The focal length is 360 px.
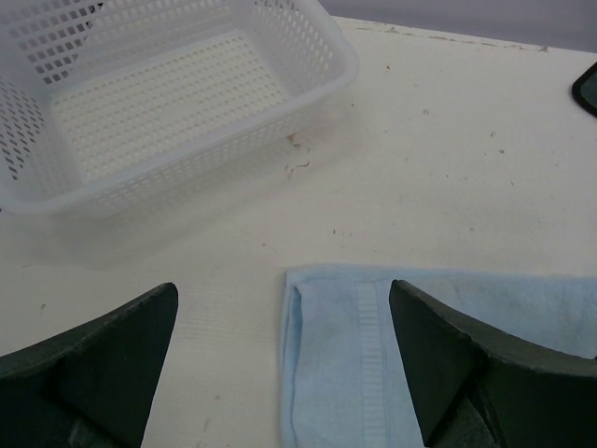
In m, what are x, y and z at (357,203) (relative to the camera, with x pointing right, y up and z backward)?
(0.061, 0.026, -0.416)

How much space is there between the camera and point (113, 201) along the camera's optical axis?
0.344 m

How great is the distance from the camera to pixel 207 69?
18.71 inches

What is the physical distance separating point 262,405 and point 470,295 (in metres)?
0.236

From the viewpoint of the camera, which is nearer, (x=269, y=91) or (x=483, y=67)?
(x=269, y=91)

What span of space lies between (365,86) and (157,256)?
34.0 centimetres

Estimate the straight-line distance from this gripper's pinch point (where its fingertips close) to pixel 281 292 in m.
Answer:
0.227

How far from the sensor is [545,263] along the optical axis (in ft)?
1.320

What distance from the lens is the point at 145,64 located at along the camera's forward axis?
0.470 metres

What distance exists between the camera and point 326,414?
12.79 inches

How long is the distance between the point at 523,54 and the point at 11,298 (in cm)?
71.6

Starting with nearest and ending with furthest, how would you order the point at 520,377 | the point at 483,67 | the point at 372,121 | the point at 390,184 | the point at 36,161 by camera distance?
the point at 520,377, the point at 36,161, the point at 390,184, the point at 372,121, the point at 483,67

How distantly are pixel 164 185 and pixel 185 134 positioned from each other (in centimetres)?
8.9

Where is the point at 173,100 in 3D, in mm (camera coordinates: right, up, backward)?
(-163, 158, -452)

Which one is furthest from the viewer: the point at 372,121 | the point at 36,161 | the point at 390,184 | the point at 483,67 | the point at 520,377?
the point at 483,67

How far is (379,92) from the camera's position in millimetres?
484

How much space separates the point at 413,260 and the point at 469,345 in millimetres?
321

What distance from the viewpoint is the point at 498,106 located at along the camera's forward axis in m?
0.489

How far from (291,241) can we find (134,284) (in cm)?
16.5

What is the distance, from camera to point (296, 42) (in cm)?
42.7

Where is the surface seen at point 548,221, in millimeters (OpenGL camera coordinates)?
(287, 6, -424)

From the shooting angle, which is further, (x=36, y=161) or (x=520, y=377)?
(x=36, y=161)

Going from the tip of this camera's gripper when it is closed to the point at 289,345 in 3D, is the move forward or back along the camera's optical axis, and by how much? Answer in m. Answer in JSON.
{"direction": "forward", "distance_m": 0.200}

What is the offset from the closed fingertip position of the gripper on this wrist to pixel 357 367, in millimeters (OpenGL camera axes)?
(59, -108, -195)

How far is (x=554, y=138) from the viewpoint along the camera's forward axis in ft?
1.557

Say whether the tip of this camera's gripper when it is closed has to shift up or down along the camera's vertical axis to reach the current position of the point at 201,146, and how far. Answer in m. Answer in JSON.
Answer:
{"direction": "up", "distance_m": 0.093}

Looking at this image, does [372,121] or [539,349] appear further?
[372,121]
